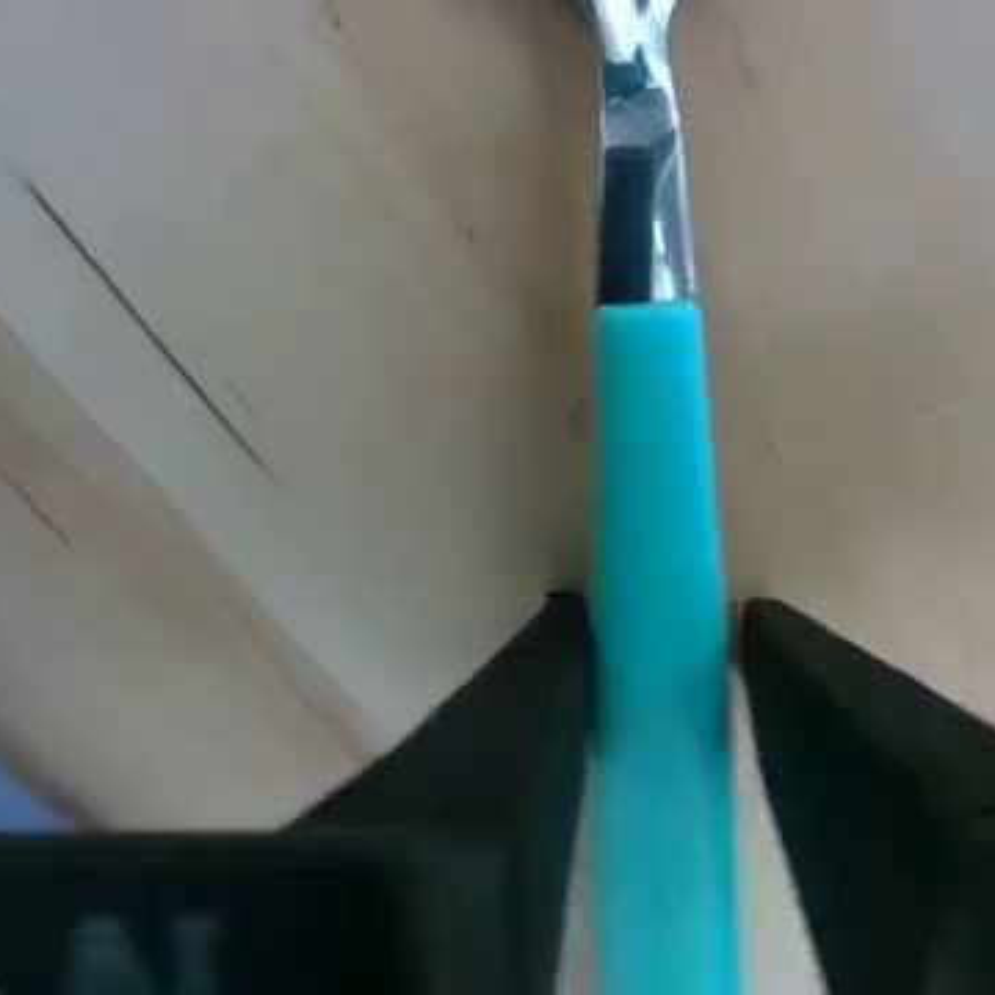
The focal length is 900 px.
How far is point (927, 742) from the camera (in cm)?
7.0
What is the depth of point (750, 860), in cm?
10.5
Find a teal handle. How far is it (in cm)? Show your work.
Location: (664, 775)
Edges: (597, 650), (727, 647)
Span in pixels = sqrt((727 - 597)^2 + (650 - 647)^2) = 130 px
Real span: about 1.2 cm
Depth = focal length * real span / span in pixels = 900 * 1.2 / 130 = 8.3 cm
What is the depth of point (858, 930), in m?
0.075
